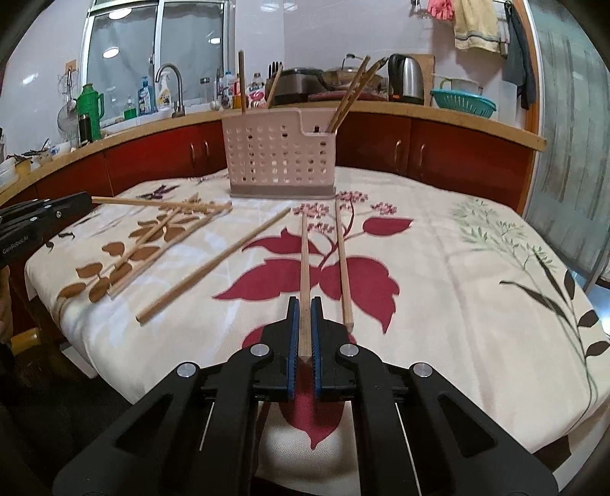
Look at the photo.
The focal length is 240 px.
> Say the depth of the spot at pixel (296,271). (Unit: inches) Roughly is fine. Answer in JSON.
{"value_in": 9}
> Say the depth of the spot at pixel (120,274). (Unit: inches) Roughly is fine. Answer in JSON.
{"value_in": 8}
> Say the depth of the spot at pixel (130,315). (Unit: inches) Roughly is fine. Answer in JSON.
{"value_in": 6}
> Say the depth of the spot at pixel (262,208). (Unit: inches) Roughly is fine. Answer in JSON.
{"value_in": 14}
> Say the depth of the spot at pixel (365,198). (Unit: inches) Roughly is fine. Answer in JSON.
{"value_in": 15}
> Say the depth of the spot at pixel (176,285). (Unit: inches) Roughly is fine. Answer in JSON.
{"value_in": 8}
